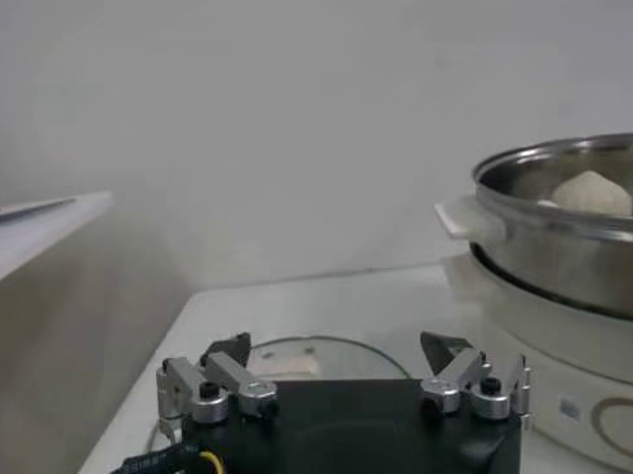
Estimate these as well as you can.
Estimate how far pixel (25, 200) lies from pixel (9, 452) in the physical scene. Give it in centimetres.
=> Roughly 59.1 cm
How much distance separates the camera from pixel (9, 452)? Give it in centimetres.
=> Roughly 90.2 cm
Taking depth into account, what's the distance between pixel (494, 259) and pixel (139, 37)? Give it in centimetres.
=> Roughly 57.5 cm
